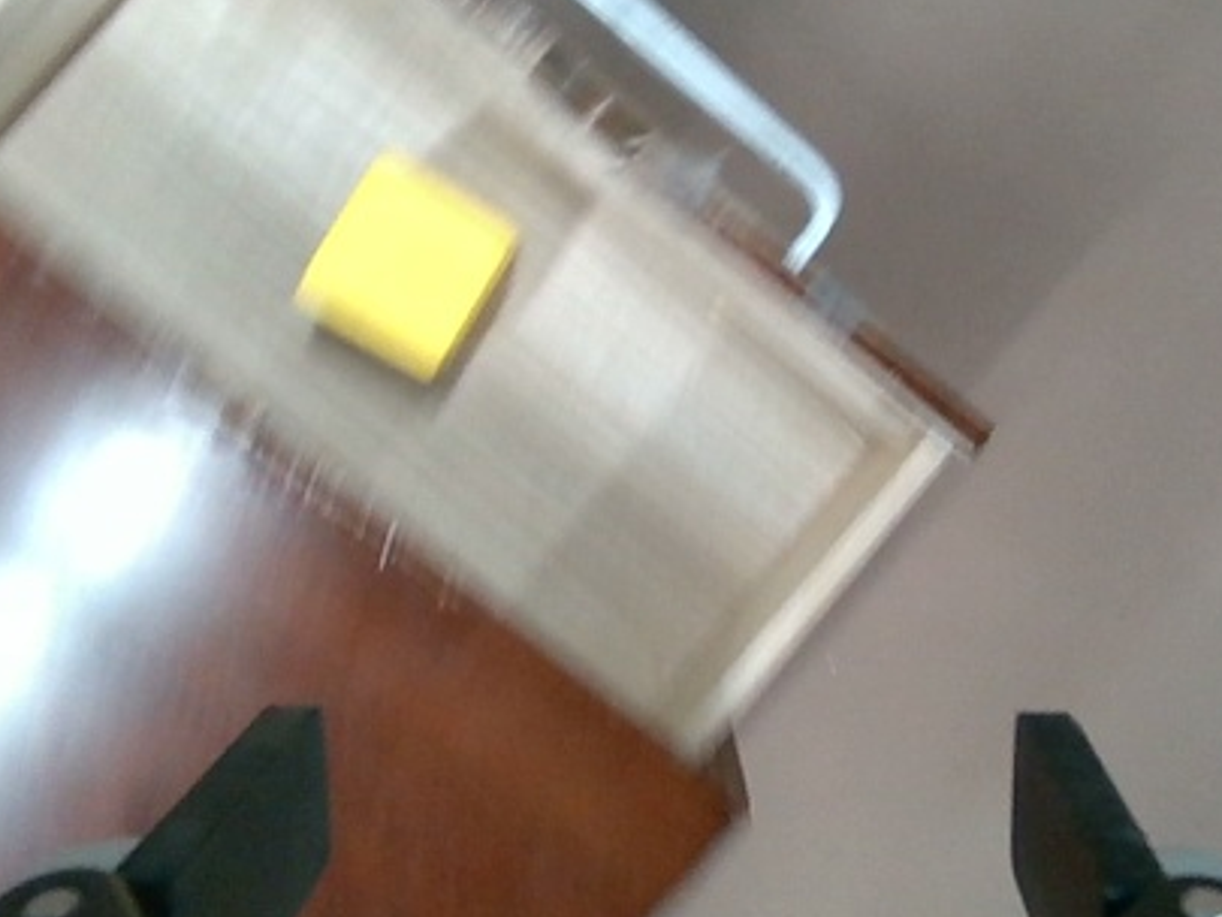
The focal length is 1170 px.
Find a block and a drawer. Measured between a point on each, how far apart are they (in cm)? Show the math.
Block: pixel (408, 269), depth ~ 37.0 cm
Drawer: pixel (677, 472), depth ~ 43.5 cm
Offset across the image ~ 10.9 cm
Depth offset = 43.5 - 37.0 = 6.5 cm
Straight-line distance = sqrt(offset across the image**2 + depth offset**2) = sqrt(10.9**2 + 6.5**2) = 12.7 cm
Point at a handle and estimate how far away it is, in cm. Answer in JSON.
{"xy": [677, 55], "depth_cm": 53.6}
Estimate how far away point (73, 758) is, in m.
0.322
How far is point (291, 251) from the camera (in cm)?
41.7
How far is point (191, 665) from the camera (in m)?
0.323
